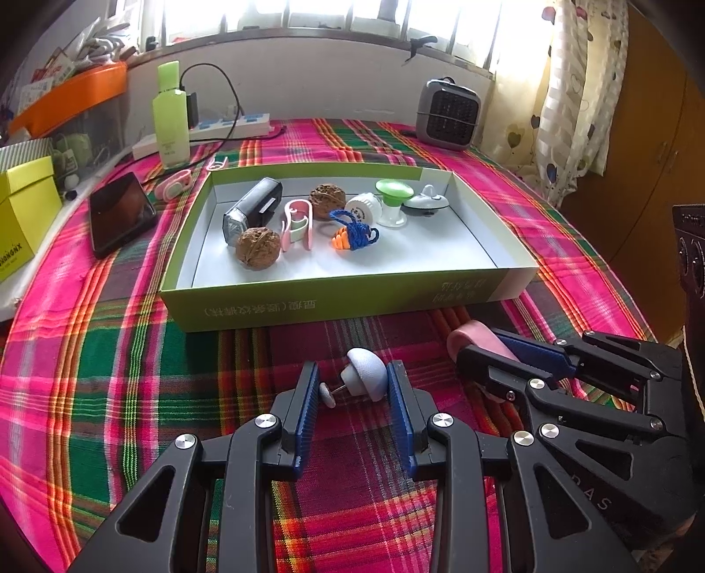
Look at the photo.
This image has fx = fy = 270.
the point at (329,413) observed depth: 4.8in
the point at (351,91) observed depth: 19.8in
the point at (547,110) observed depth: 15.7in
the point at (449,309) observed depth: 6.9in
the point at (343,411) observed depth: 4.9in
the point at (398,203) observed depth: 8.5in
